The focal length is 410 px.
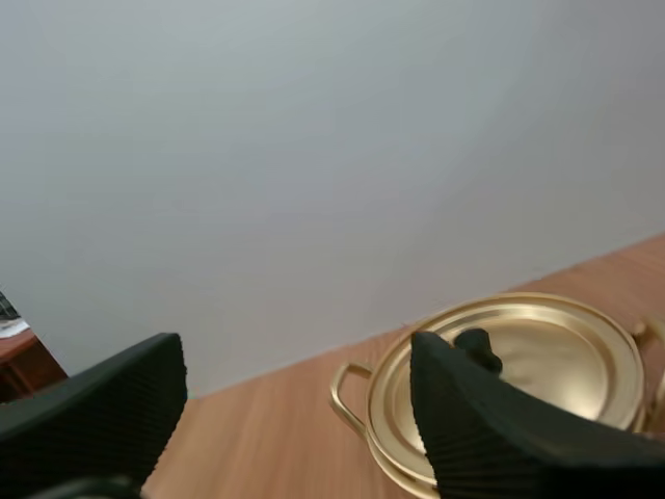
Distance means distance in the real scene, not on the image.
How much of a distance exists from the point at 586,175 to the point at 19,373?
80.12 inches

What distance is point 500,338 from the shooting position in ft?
0.925

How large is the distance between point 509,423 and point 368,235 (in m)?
0.411

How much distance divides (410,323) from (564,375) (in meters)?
0.276

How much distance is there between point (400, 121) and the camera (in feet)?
1.414

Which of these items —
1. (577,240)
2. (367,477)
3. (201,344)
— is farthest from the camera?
(201,344)

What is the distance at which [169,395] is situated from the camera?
0.106 meters

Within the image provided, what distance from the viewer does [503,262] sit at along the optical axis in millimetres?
477

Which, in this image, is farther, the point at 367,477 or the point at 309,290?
the point at 309,290

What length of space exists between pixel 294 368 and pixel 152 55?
390 mm

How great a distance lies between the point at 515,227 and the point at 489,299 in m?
0.189

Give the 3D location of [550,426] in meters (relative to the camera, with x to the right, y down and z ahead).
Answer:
(0.033, 0.028, 0.063)

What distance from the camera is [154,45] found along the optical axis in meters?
0.411

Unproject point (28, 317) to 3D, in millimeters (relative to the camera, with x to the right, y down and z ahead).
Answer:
(-403, 89, 518)

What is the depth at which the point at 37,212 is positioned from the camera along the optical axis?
1.546 ft

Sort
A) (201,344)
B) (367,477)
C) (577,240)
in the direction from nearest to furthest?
(367,477), (577,240), (201,344)

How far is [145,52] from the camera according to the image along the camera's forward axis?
0.413 meters

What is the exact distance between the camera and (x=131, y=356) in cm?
9.4

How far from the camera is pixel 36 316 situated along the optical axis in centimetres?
51.8

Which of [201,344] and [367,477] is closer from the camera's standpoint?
[367,477]

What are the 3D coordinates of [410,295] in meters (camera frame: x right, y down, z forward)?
(0.087, 0.058, 0.495)

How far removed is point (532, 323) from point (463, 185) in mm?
206
